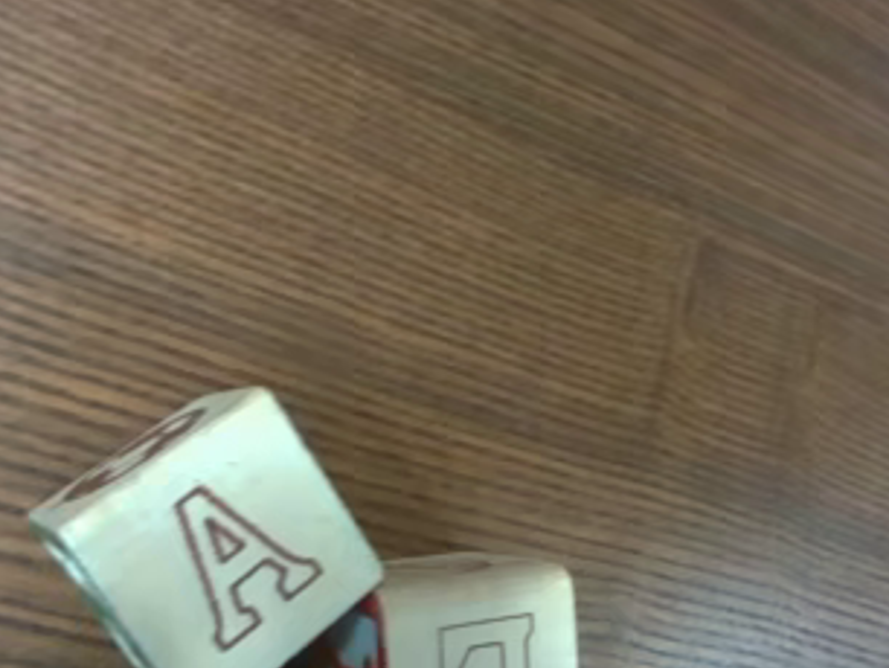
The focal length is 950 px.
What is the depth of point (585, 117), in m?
0.17
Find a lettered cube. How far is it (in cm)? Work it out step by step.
Position in the image: (201, 538)
Edge pixels: (107, 627), (322, 474)
Apparent size = √((322 − 107)² + (627 − 474)²) = 264 px
Actual size ≈ 3.1 cm
Distance from the camera = focal length × actual size / apparent size = 950 × 3.1 / 264 = 11.2 cm
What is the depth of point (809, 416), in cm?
19.8
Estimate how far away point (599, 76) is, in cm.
17.7
